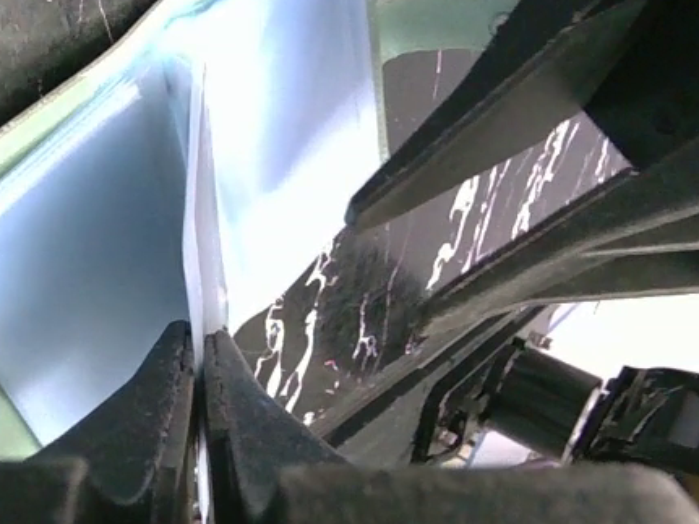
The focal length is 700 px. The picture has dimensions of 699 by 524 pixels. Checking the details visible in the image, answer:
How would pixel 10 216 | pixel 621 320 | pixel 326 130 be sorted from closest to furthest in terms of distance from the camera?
pixel 10 216
pixel 326 130
pixel 621 320

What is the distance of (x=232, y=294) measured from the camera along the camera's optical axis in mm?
199

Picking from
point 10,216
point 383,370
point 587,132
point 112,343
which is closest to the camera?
point 10,216

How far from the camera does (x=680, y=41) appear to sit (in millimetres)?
181

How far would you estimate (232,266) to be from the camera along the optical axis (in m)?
0.194

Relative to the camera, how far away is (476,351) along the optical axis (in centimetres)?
47.1

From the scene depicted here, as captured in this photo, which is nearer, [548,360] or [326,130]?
[326,130]

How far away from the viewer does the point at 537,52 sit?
0.529ft

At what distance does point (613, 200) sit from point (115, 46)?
0.104 metres

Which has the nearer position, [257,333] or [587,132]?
[257,333]

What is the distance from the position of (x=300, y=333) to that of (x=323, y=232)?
1.67 inches

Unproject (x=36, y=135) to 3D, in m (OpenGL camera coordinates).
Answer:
(-0.059, 0.024, -0.125)

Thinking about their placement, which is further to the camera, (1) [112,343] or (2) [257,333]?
(2) [257,333]

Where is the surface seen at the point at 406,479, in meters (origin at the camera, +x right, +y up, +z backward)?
(0.003, -0.010, -0.034)

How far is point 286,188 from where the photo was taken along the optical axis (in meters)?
0.204

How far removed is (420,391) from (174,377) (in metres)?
0.310

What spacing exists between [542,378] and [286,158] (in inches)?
13.04

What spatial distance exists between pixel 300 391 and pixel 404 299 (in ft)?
0.257

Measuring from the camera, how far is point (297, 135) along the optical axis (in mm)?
200

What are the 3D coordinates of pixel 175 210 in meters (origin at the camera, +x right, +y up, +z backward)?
(-0.042, 0.012, -0.164)

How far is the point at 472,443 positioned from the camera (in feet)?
1.615

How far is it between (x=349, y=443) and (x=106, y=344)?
0.687ft

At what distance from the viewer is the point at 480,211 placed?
371 mm
